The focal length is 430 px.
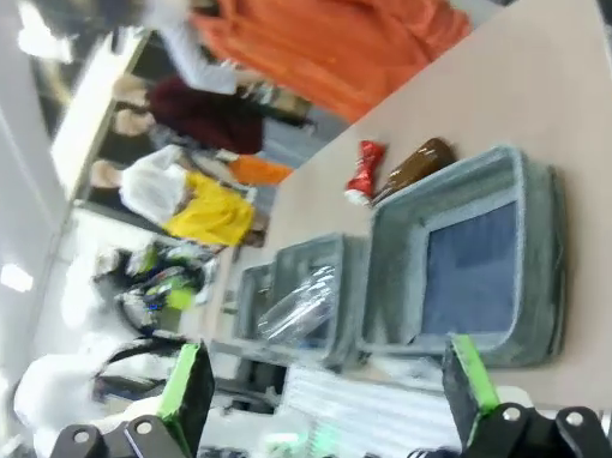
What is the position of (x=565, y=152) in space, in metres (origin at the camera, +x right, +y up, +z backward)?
(0.303, 0.091, -0.441)

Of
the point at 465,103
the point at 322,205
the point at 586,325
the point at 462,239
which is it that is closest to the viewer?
the point at 586,325

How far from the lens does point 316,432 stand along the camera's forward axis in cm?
106.0

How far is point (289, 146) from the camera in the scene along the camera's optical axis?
2596mm

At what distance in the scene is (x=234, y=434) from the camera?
42.57 inches

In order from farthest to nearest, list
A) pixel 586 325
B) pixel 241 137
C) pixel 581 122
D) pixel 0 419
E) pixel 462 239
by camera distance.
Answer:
pixel 0 419
pixel 241 137
pixel 462 239
pixel 581 122
pixel 586 325

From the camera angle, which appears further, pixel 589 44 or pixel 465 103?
pixel 465 103

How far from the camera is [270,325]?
922mm

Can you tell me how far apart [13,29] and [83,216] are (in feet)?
13.463

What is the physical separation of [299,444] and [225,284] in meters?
1.652

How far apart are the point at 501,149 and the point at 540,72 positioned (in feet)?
0.599

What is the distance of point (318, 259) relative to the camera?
37.23 inches

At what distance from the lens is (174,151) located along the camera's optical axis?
2810 mm

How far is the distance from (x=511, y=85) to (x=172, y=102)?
1.894 metres

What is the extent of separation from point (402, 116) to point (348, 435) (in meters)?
0.713

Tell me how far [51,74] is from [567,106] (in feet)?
19.944

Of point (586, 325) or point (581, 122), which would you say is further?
point (581, 122)

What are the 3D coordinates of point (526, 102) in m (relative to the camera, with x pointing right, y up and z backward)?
(0.297, 0.173, -0.520)

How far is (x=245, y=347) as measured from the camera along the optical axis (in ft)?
3.685

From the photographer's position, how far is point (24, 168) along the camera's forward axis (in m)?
3.624

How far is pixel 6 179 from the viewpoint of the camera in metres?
3.257

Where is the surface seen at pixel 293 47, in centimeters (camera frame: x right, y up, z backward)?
(-3.0, 40.6, -91.5)
